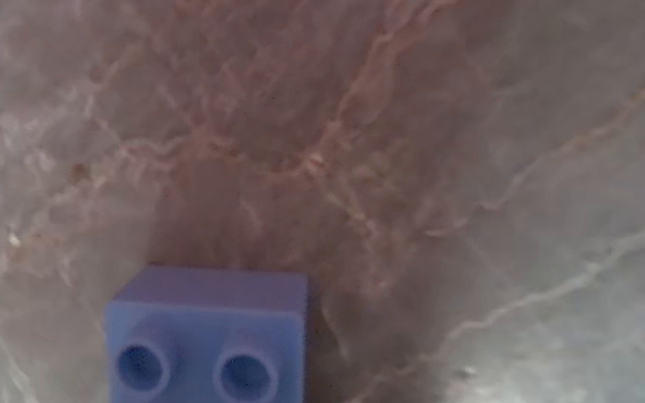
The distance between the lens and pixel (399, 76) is 8.9 cm.
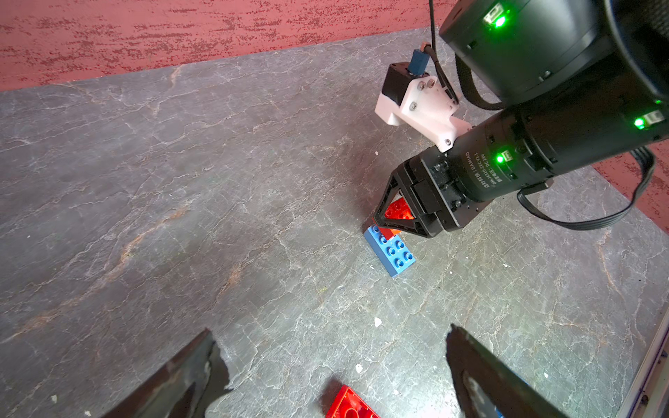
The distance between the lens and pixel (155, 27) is 34.7 cm.
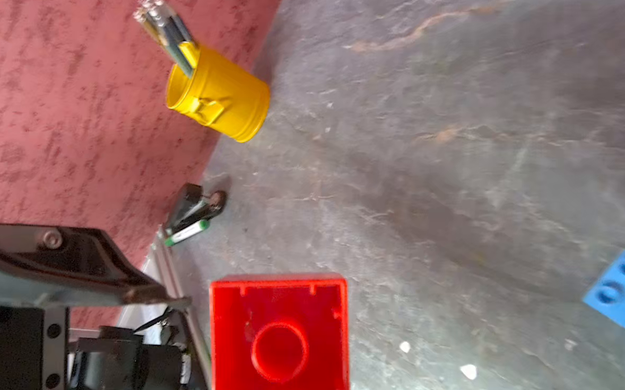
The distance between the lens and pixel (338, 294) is 8.0 cm.
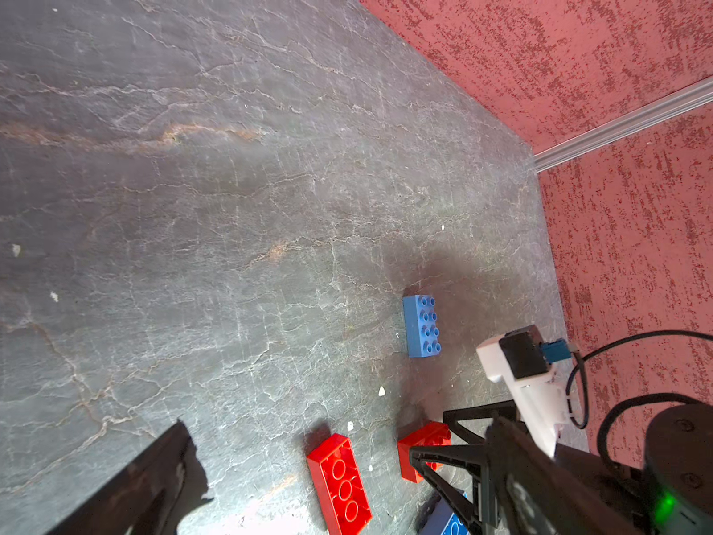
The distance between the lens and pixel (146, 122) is 20.5 cm.
